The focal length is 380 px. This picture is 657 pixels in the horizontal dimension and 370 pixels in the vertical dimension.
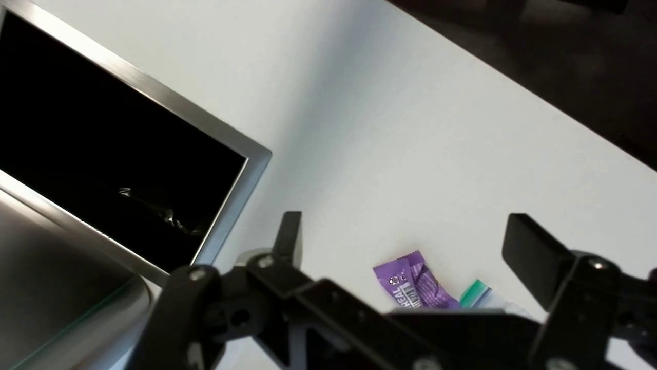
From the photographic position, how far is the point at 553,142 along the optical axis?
0.970 ft

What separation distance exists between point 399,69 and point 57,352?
35.8 centimetres

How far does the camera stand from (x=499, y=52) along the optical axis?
3.284 feet

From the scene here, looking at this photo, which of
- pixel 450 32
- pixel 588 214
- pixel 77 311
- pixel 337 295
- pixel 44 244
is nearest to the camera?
pixel 337 295

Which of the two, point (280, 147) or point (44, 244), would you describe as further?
point (44, 244)

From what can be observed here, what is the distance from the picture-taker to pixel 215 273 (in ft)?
0.37

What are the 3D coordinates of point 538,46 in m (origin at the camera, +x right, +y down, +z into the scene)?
(0.539, -0.365, 0.982)

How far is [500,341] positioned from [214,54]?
0.31 metres

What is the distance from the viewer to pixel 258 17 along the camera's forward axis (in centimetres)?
30.7

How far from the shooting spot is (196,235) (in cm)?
36.8

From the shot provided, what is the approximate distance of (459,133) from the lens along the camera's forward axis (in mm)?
305

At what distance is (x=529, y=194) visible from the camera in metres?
0.31

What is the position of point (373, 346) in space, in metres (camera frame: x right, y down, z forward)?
(0.008, 0.031, 0.074)

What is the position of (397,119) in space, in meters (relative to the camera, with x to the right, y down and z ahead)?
(0.054, -0.055, 0.311)

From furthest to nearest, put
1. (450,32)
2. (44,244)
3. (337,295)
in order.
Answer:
(450,32)
(44,244)
(337,295)

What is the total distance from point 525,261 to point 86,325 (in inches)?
14.21

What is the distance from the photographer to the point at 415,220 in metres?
0.33

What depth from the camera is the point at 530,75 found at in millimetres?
1001

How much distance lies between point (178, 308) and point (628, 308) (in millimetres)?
127

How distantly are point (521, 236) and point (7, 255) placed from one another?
43.7 centimetres

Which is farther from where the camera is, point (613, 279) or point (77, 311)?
point (77, 311)

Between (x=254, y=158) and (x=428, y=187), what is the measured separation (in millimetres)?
156
